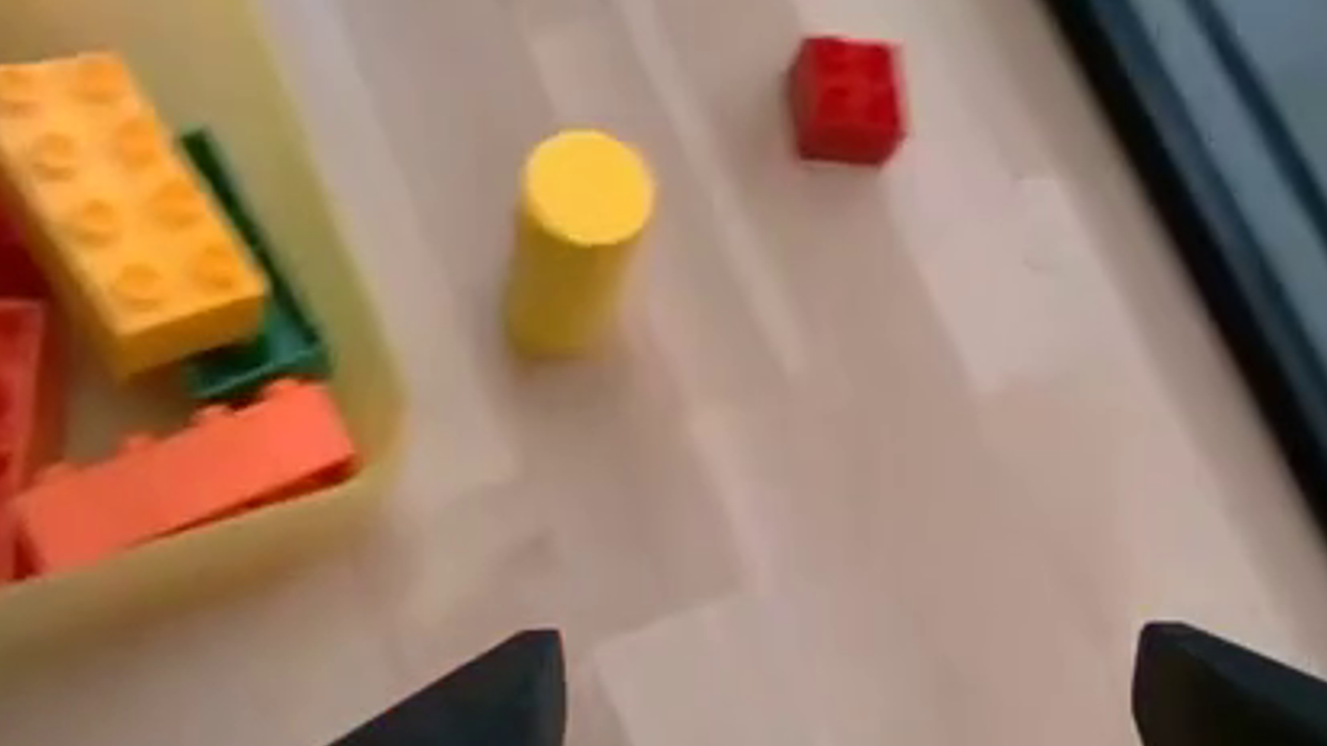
To push the yellow cylinder at (576, 239) toward the small red cube at (846, 98), which side of the yellow cylinder at (576, 239) does my hand go on, left or right, from the camera's view?
Answer:
left
To shrink the gap between the yellow studded bar and the small red cube at (846, 98), which way in the picture should the yellow studded bar be slid, left or right?
Answer:
right
Which one, the yellow cylinder at (576, 239) or the yellow studded bar, is not the leftmost of the two?
Answer:
the yellow cylinder
If a lamp at the camera lit two equally pale objects, which would get less light, the small red cube at (846, 98) or the yellow studded bar?
Answer:
the small red cube
If a horizontal line swept up the image from its bottom edge, which would it touch first, the small red cube at (846, 98) or the yellow cylinder at (576, 239)?
Answer:
the yellow cylinder
